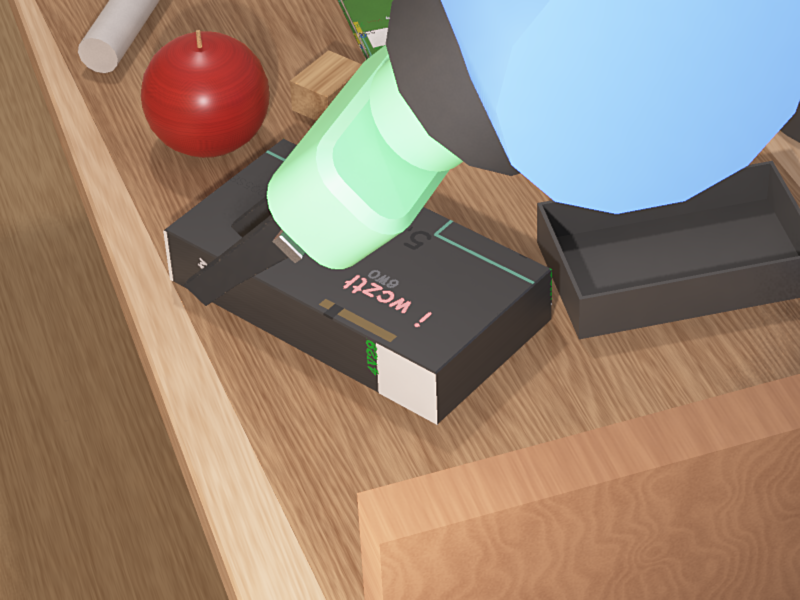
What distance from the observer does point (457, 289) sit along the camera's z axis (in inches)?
45.65

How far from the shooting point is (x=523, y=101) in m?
0.739

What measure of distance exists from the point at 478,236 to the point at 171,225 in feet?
0.524

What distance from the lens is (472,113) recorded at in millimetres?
799

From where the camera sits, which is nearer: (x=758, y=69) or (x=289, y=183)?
(x=758, y=69)

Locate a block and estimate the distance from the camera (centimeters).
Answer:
(321, 84), 131.3 centimeters

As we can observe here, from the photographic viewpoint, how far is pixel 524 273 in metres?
1.167

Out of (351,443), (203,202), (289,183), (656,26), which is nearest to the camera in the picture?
(656,26)

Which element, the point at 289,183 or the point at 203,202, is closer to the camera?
the point at 289,183

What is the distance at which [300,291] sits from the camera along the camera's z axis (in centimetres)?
116.3

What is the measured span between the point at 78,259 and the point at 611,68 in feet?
5.809

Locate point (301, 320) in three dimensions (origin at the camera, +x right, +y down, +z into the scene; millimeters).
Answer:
(-49, 10, 1166)

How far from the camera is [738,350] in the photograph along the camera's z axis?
1.172m

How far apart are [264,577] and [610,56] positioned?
1.360ft

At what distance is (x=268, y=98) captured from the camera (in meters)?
1.288

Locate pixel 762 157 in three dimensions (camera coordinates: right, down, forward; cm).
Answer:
(20.1, -7.9, 128.5)

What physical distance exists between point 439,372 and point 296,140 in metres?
0.242

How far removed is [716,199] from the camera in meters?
1.245
